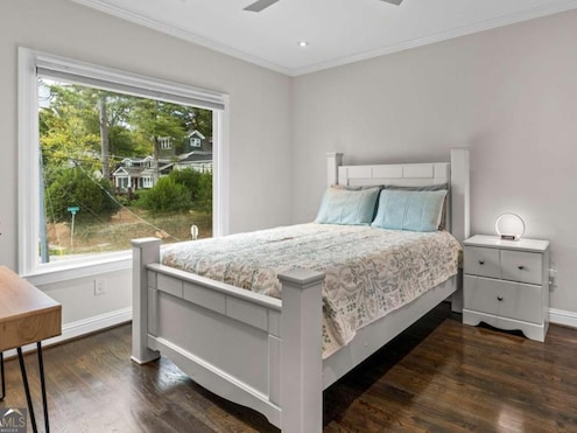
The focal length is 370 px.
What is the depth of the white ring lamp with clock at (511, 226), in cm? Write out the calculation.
Edge pixels: (494, 226), (525, 226)
True size ~ 26.2 cm
Size in pixels = 525 - 494 = 31 px
Distance = focal length * true size / size in pixels = 370 * 26.2 / 31 = 312.7 cm
